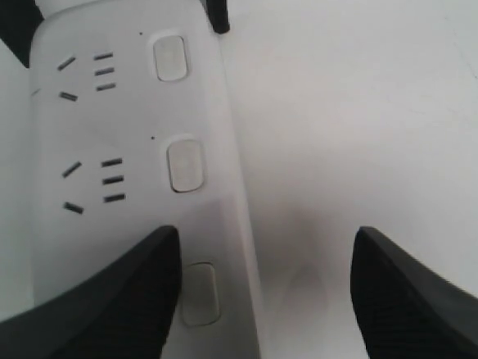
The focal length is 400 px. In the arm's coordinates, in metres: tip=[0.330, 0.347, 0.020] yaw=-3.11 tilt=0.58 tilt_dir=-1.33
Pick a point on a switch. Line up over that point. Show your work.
Switch: at (198, 293)
Going straight down, the gripper lands at: (274, 270)
Error right in the picture ≈ -0.021 m
Error up in the picture ≈ -0.006 m
Picture right, in the arm's axes = (cos(yaw), sin(yaw)) = (cos(-3.11), sin(-3.11)) = (-1.000, -0.032)
Picture up, in the arm's axes = (-sin(yaw), cos(yaw)) = (0.032, -1.000)
Move = error right × picture right + error up × picture up = -0.021 × (-1.000, -0.032) + (-0.006) × (0.032, -1.000) = (0.021, 0.007) m
New position = tip + move = (0.330, 0.347) + (0.021, 0.007) = (0.351, 0.354) m
Length of the move = √(0.021² + 0.007²) = 0.022 m
Lined up already (within 0.02 m)? 0.022 ≥ 0.02, so no
